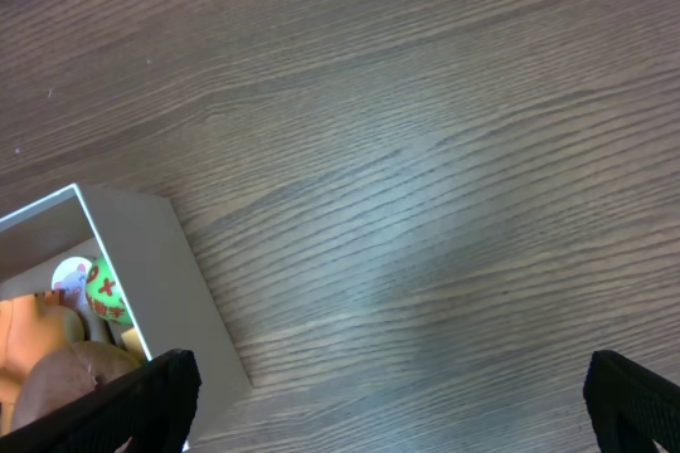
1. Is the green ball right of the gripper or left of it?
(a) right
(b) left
b
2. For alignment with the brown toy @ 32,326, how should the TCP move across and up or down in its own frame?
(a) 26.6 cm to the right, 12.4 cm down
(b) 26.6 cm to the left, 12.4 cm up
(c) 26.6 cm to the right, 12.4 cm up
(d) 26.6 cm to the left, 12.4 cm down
d
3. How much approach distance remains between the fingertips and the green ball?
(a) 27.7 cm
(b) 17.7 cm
b
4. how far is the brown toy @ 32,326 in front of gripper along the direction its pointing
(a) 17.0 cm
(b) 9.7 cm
a
